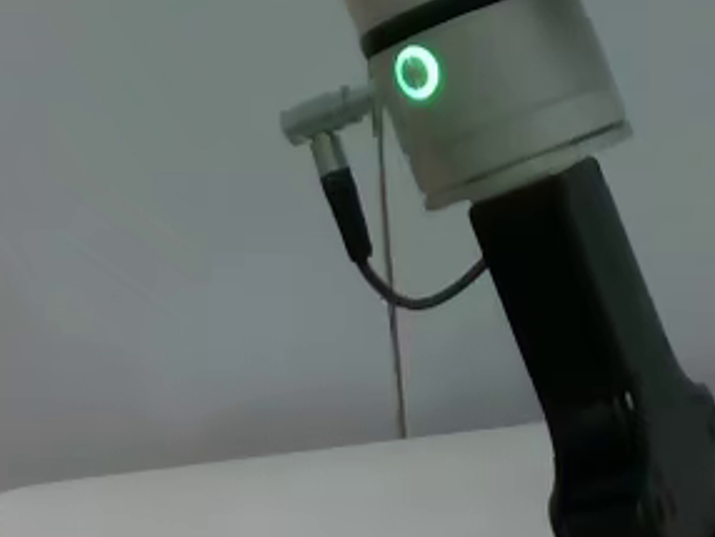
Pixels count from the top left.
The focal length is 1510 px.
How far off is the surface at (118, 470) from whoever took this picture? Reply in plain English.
Roughly 85.9 cm.
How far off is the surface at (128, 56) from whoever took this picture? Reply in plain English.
Roughly 80.0 cm.
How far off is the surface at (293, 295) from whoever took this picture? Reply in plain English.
Roughly 84.0 cm.
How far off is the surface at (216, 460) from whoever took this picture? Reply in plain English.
Roughly 86.2 cm.
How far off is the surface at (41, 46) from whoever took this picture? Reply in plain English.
Roughly 79.6 cm.
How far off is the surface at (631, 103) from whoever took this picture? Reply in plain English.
Roughly 82.7 cm.
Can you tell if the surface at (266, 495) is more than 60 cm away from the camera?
Yes.
